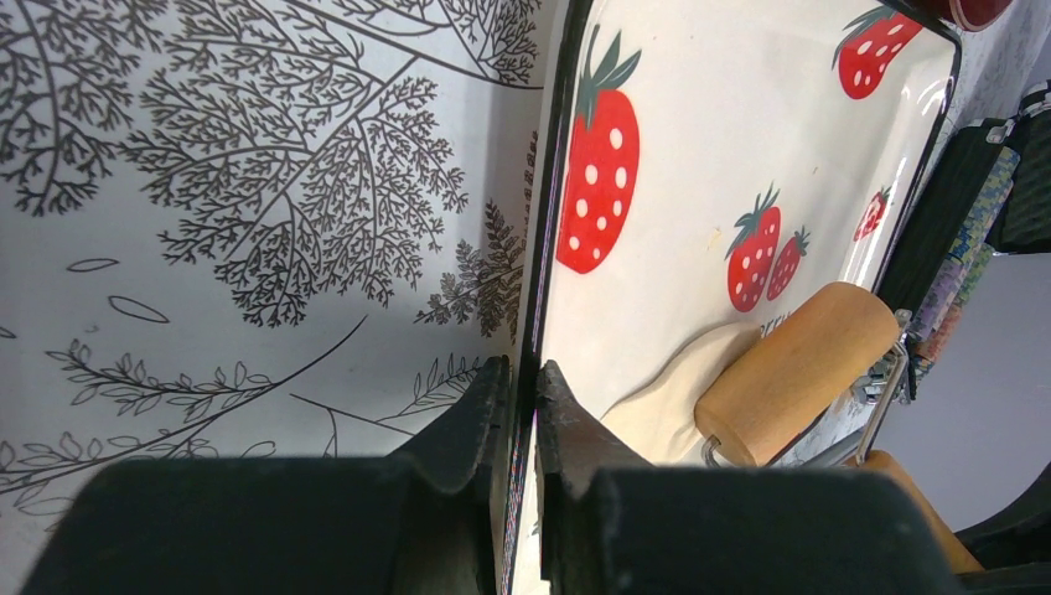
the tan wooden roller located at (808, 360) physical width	39 mm.
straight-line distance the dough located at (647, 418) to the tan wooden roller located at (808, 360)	82 mm.
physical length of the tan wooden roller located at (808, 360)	101 mm.
